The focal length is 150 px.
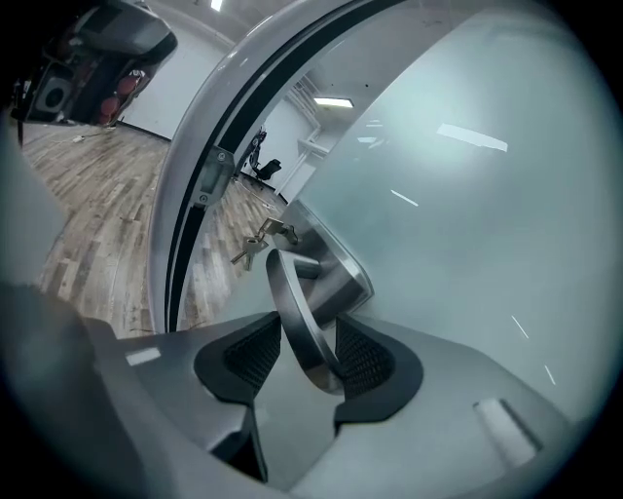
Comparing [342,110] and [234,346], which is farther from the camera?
[342,110]

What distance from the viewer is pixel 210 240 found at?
4.309 ft

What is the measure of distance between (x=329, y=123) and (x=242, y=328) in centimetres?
529.1

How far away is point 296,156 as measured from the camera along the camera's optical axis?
13.778 feet

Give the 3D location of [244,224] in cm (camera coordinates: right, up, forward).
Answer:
(-97.7, 31.1, 200.0)

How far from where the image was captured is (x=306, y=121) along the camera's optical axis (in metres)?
3.557

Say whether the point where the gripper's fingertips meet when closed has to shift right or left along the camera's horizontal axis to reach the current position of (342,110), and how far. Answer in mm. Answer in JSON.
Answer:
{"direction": "right", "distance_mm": 766}

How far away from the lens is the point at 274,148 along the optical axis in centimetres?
368.8

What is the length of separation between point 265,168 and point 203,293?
156.11 inches

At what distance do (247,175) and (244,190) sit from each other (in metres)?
1.076

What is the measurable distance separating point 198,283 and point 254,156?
3.237 meters

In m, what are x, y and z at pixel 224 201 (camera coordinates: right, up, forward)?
(-1.395, 0.711, 2.074)

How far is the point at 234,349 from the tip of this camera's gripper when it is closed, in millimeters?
59

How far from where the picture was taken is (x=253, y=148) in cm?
285.8

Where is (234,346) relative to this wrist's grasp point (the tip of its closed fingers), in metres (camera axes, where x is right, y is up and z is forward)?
(-0.030, 0.006, -0.050)

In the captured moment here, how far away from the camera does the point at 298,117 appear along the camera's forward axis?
336.7 cm

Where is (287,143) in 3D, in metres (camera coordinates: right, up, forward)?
(-0.732, 3.005, 3.782)

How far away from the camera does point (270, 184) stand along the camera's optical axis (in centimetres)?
437.1

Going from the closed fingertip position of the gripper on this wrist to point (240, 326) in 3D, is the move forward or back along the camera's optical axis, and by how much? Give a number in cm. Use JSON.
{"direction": "back", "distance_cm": 3.2}

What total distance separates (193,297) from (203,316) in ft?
0.497

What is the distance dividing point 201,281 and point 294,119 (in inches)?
178.39

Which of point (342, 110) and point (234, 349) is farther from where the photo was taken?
point (342, 110)

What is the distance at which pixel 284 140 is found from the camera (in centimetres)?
367.7

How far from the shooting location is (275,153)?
149.85 inches
